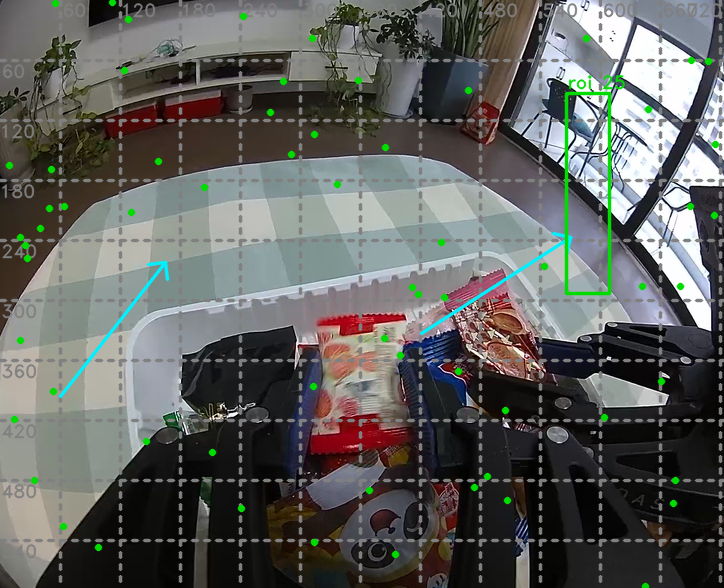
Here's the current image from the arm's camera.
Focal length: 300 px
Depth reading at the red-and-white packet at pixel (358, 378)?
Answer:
113 mm
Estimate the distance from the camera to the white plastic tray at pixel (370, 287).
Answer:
187 mm
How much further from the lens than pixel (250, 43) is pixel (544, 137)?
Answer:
944 mm
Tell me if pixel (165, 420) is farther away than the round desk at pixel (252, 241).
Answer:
No
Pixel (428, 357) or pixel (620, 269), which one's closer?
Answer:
Pixel (428, 357)
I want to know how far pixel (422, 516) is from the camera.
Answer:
85 mm
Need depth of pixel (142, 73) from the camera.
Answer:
993 mm
